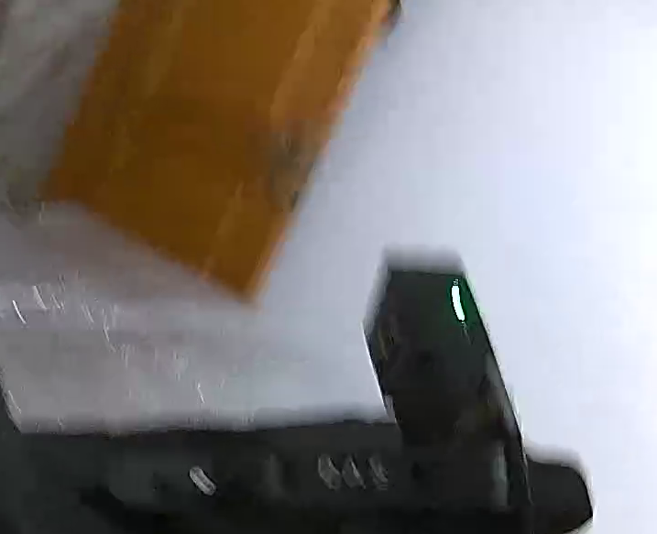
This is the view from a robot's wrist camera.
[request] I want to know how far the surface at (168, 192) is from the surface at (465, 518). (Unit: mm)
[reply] 1386 mm
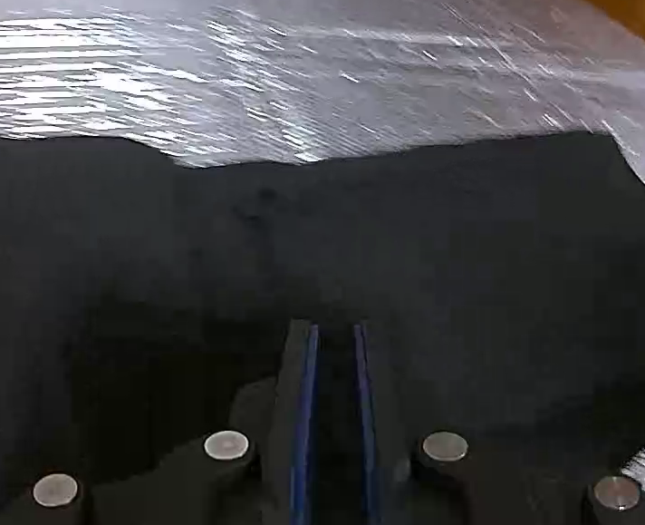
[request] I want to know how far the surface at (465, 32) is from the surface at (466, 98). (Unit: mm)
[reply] 120 mm
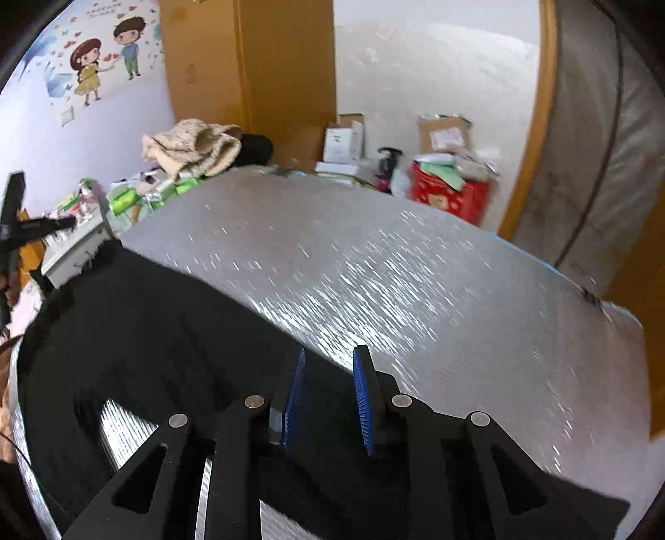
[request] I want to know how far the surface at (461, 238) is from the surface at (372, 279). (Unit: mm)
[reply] 150 mm
